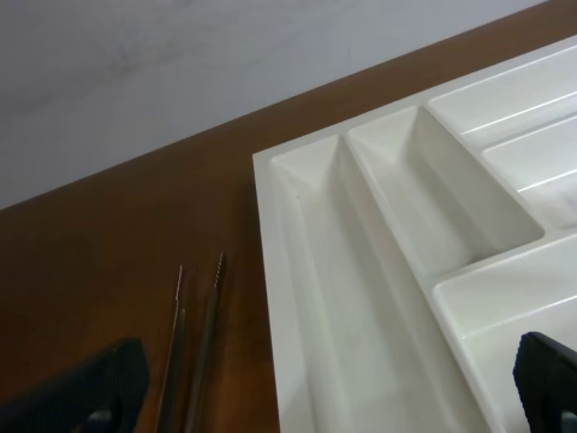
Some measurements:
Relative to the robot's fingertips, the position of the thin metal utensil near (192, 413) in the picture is lower.
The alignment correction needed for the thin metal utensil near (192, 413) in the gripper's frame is 9.4 centimetres to the left and 15.9 centimetres down.
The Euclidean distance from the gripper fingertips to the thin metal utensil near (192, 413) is 21.2 centimetres.
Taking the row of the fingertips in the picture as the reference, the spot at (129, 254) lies above it.
